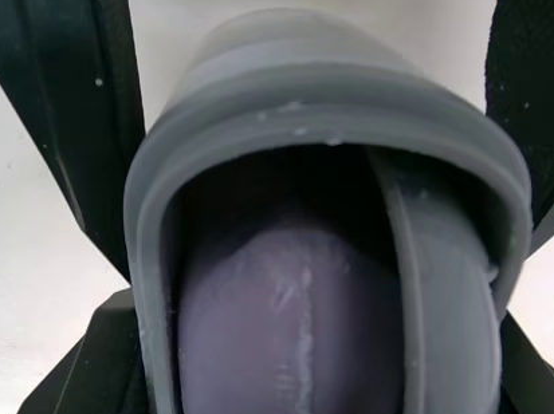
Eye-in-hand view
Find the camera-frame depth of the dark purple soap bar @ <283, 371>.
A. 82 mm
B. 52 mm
B
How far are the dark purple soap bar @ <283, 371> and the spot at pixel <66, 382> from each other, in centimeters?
2.8 cm.
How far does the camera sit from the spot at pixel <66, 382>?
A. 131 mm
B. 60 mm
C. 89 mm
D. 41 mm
B
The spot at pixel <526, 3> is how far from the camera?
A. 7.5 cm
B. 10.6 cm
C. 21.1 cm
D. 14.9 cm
A
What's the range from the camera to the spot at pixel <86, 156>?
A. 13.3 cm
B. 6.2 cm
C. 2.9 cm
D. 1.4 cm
B
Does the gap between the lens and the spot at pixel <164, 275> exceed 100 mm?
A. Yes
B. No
B
